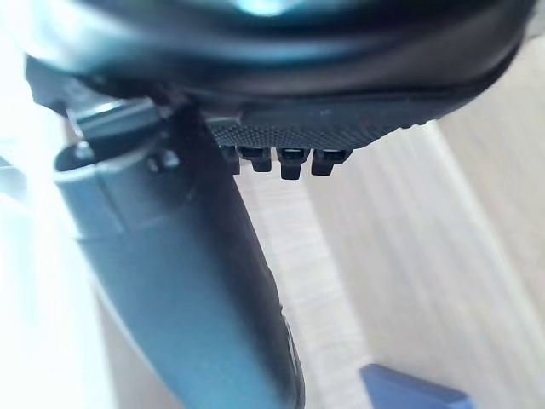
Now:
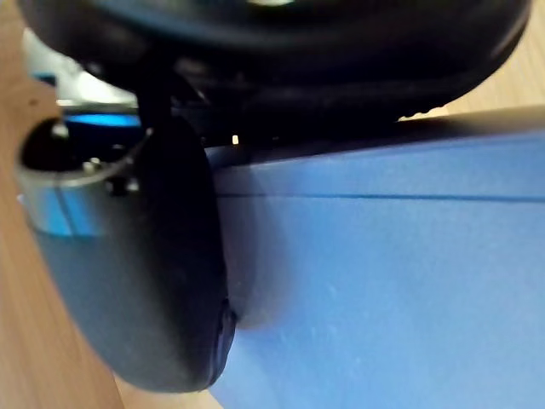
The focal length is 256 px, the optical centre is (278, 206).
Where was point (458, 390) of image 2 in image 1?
out of view
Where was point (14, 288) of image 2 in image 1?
hidden
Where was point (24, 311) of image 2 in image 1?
hidden
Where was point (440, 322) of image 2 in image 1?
out of view
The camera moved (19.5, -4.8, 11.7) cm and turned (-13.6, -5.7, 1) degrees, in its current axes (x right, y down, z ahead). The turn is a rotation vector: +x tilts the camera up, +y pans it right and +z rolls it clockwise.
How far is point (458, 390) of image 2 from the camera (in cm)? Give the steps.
Same point in image 1: out of view, so can't triangulate
Depth: about 4.7 cm
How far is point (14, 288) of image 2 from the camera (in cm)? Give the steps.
Same point in image 1: hidden, so can't triangulate
Depth: about 31.9 cm
